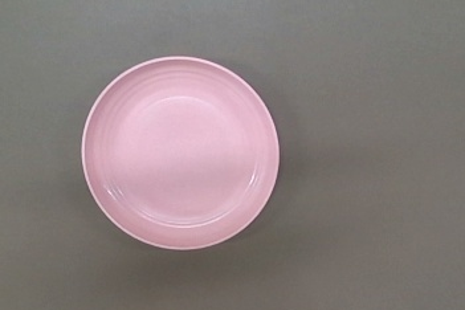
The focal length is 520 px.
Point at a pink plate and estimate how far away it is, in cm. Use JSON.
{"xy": [182, 151], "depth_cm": 53.7}
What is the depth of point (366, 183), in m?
0.56
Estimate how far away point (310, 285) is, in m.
0.59
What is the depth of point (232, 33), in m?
0.51
